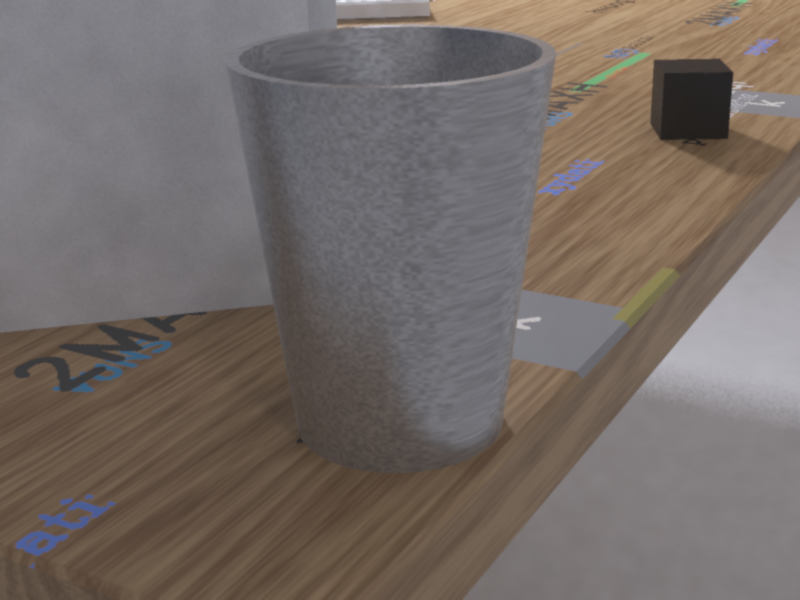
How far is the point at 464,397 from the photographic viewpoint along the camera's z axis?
28.9cm

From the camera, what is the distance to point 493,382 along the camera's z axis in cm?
29.5

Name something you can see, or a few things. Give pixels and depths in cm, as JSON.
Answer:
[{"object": "block", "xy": [691, 99], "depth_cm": 56.6}]

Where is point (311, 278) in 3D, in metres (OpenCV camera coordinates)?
(-0.020, -0.005, 0.275)

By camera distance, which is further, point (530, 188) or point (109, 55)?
point (109, 55)

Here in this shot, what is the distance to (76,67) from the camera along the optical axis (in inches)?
13.97

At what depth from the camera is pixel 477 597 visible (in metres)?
1.660

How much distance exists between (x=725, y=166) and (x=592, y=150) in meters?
0.062

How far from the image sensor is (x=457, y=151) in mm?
257

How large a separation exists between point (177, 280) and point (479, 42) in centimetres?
13.3

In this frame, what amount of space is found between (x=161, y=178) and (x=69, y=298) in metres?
0.048

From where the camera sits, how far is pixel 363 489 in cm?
28.8

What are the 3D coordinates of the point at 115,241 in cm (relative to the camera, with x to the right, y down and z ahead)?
(-8.8, -1.8, 37.7)

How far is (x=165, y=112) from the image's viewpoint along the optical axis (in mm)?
365

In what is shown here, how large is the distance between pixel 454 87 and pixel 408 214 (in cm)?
2.9

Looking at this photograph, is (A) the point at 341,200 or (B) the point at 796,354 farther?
(B) the point at 796,354

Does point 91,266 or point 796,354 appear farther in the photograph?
point 796,354

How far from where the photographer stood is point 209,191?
0.377m
